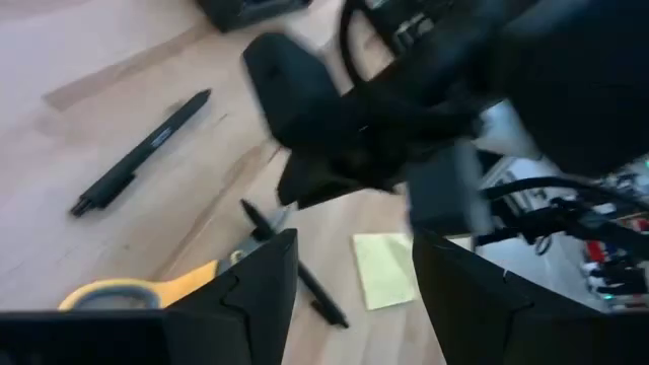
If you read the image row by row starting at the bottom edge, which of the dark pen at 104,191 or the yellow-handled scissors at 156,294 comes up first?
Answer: The yellow-handled scissors.
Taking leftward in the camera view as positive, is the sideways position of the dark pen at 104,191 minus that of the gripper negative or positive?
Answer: Positive.
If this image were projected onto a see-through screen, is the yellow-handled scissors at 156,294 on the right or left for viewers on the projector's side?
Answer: Left.
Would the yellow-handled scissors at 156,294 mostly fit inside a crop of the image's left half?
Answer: Yes.
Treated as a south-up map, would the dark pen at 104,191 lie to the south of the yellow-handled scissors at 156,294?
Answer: Yes.
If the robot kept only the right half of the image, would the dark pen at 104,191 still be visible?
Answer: No.
